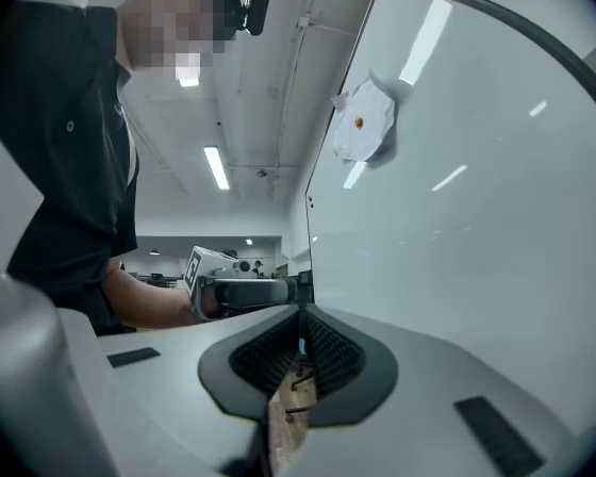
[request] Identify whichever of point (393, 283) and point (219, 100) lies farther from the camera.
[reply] point (219, 100)
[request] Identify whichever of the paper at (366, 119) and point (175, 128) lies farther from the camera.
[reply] point (175, 128)
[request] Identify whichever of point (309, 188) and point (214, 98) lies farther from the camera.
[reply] point (214, 98)
